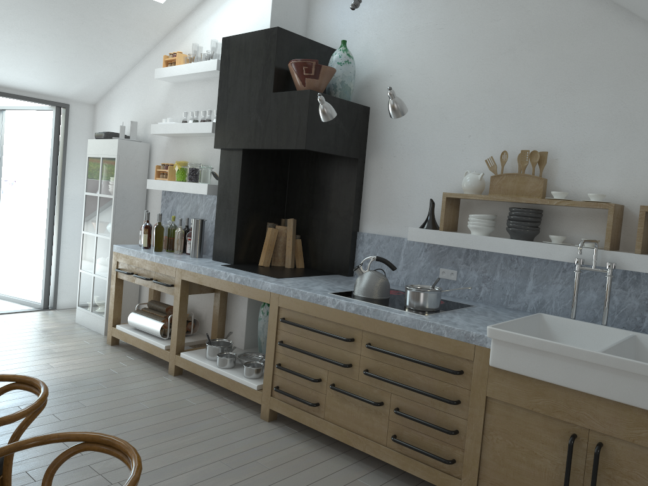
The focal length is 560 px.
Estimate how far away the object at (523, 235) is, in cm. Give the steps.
Edges: (505, 229), (540, 230)
Physical span: about 21.8 cm
Apparent span = sqrt((540 - 505)^2 + (230 - 229)^2) = 35 px
Depth = focal length * physical span / apparent span = 560 * 21.8 / 35 = 348.8 cm
